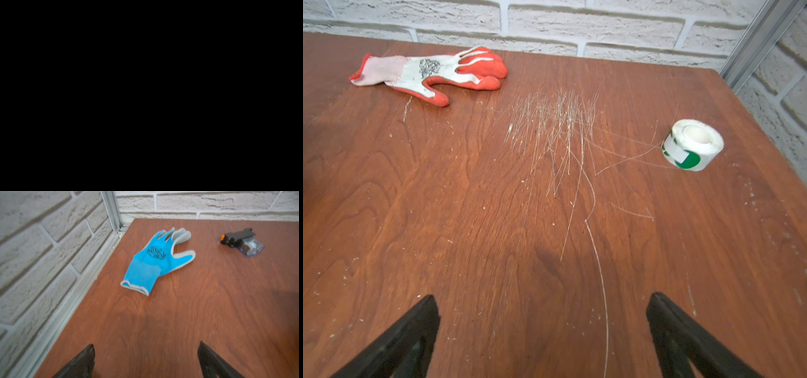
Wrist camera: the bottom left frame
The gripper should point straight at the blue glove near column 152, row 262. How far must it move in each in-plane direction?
13 mm right / 28 mm up

